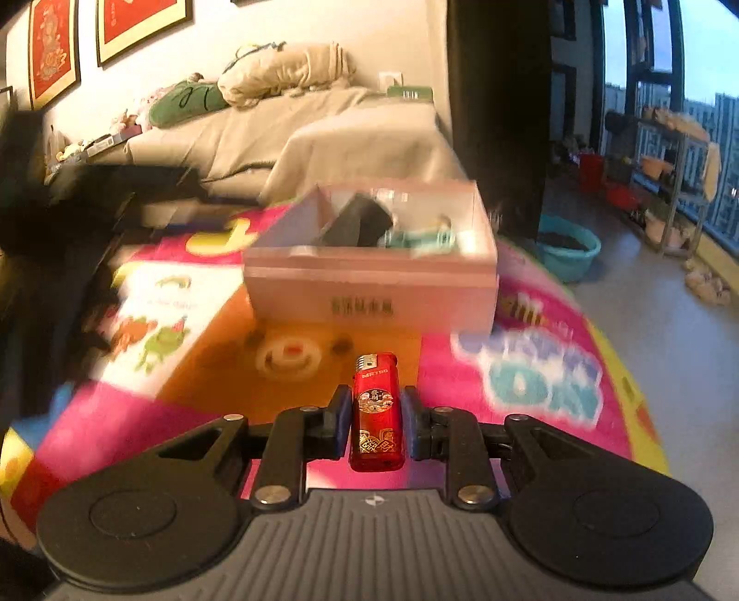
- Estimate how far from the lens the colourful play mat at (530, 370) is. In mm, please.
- Around 226 millimetres.
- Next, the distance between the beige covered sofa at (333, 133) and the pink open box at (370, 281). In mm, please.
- Around 359 millimetres.
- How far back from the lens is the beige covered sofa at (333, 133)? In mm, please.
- Around 486 millimetres.
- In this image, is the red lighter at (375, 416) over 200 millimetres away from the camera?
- Nope.
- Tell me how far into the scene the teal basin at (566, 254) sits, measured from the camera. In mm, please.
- Around 1138 millimetres.
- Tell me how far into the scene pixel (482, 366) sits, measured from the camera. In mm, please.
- Around 230 millimetres.
